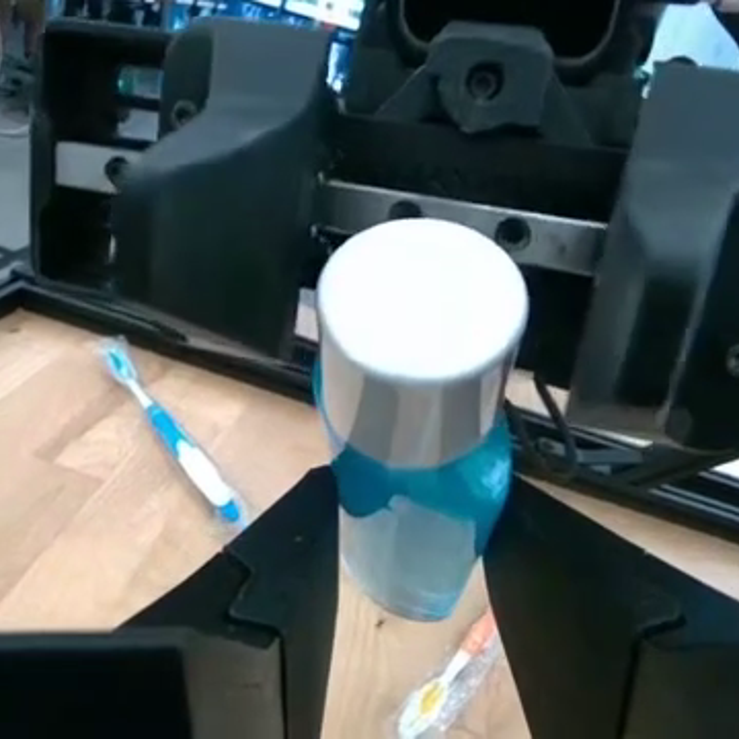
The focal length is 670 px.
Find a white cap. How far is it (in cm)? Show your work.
Location: (419, 284)
Opposite edges: (421, 220), (421, 467)
Size in pixels = 467 - 220 = 247 px
Actual size ~ 2.8 cm
Distance from the camera = focal length * actual size / size in pixels = 670 * 2.8 / 247 = 7.6 cm
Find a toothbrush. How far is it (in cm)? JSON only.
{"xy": [202, 471], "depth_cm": 40.7}
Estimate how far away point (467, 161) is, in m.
0.127
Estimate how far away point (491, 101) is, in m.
0.124
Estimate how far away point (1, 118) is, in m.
4.135
